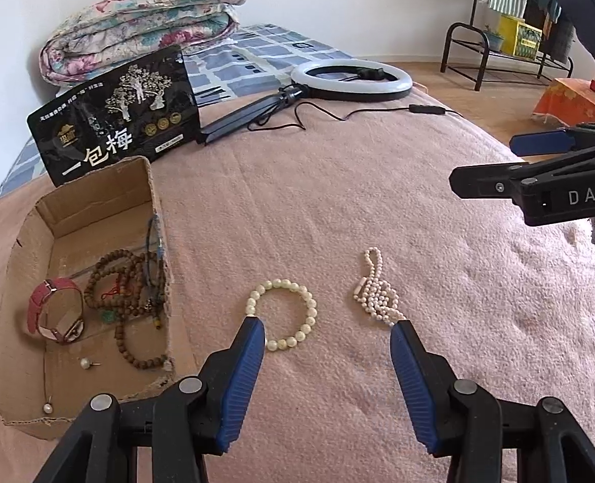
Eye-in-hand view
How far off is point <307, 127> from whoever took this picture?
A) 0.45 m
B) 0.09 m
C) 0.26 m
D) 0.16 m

A

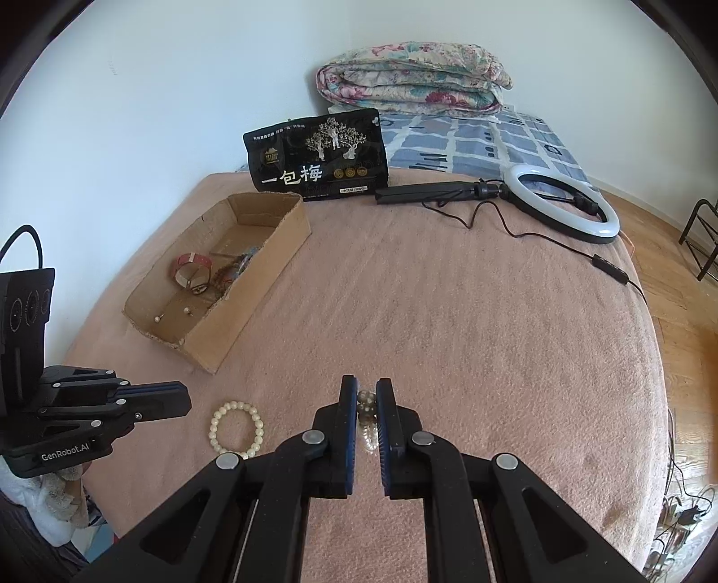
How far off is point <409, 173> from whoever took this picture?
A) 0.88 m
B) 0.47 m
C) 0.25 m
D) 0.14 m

B

